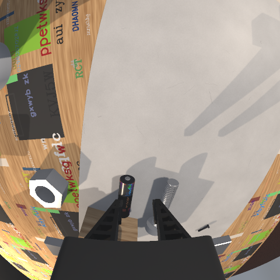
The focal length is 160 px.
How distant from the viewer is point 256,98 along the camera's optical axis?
0.406 feet

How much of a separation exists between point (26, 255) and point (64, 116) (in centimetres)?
40.0

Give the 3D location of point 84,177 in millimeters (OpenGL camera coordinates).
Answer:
(-56, -39, -157)

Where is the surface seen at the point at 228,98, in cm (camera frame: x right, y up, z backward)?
(7.7, 3.6, -12.5)

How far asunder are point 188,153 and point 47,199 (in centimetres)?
15.5

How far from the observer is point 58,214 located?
183 mm

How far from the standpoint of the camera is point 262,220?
203 mm

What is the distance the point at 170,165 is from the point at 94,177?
76mm

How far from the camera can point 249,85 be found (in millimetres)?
119

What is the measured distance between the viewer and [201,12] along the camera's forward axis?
96mm

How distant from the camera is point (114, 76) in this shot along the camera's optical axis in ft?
0.388

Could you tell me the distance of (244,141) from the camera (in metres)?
0.142

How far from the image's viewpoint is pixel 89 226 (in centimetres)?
15.0

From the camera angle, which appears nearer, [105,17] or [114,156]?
[105,17]

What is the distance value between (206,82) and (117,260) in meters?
0.134

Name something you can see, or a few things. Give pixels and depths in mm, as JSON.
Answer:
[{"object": "bolt", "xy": [167, 200], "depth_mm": 148}, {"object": "battery", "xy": [126, 193], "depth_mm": 146}, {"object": "nut", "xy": [52, 183], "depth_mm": 139}]
